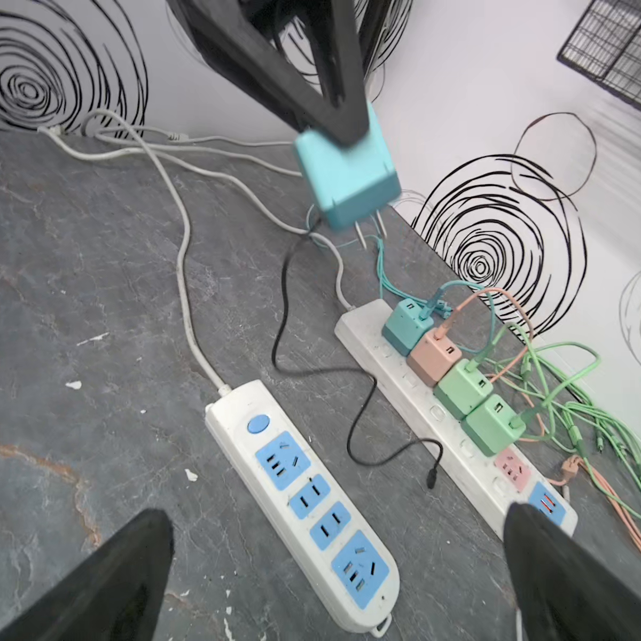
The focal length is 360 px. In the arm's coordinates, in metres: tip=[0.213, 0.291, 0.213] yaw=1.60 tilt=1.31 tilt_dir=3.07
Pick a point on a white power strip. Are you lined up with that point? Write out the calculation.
White power strip: pixel (343, 557)
Going straight down, the gripper lands: below the image
Error right in the image ≈ 0.069 m
Error up in the image ≈ 0.044 m
Image right, in the arm's axes = (cos(yaw), sin(yaw)) = (cos(1.60), sin(1.60)) = (-0.029, 1.000)
Image up, in the arm's axes = (-sin(yaw), cos(yaw)) = (-1.000, -0.029)
Move = error right * image right + error up * image up = 0.069 * (-0.029, 1.000) + 0.044 * (-1.000, -0.029) = (-0.046, 0.068) m
Target = tip + move = (0.213, 0.291) + (-0.046, 0.068) = (0.167, 0.359) m
Length of the move = sqrt((-0.046)^2 + 0.068^2) = 0.082 m
Lined up (within 0.02 m)? 0.082 >= 0.02, so no
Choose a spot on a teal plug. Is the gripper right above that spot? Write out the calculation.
Teal plug: pixel (350, 177)
Going straight down, the gripper lands: below the image
Error right in the image ≈ -0.007 m
Error up in the image ≈ 0.131 m
Image right, in the arm's axes = (cos(yaw), sin(yaw)) = (cos(1.60), sin(1.60)) = (-0.029, 1.000)
Image up, in the arm's axes = (-sin(yaw), cos(yaw)) = (-1.000, -0.029)
Move = error right * image right + error up * image up = -0.007 * (-0.029, 1.000) + 0.131 * (-1.000, -0.029) = (-0.131, -0.011) m
Target = tip + move = (0.213, 0.291) + (-0.131, -0.011) = (0.082, 0.280) m
Length of the move = sqrt((-0.131)^2 + (-0.011)^2) = 0.131 m
Lined up (within 0.02 m)? 0.131 >= 0.02, so no
